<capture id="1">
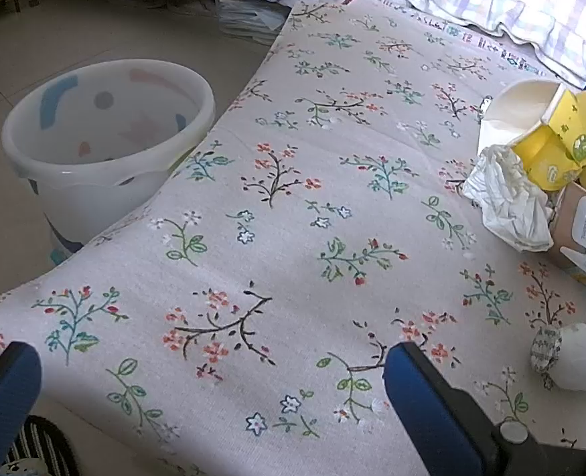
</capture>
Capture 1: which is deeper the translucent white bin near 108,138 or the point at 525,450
The translucent white bin near 108,138.
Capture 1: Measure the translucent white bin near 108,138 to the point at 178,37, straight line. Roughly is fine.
79 centimetres.
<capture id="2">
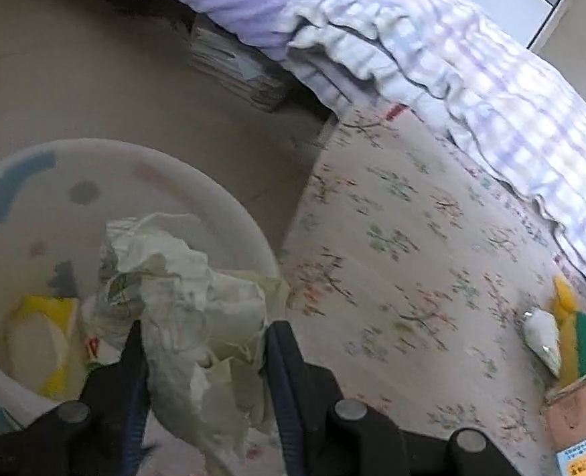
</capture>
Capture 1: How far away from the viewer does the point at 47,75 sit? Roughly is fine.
87 centimetres.
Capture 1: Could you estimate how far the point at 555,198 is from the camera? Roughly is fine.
24 centimetres.
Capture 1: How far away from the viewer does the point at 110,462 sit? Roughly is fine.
39 centimetres.
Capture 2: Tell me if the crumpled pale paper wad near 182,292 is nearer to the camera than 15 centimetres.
Yep.
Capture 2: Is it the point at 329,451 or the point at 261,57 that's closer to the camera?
The point at 329,451.
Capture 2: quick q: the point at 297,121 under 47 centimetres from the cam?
Nope.
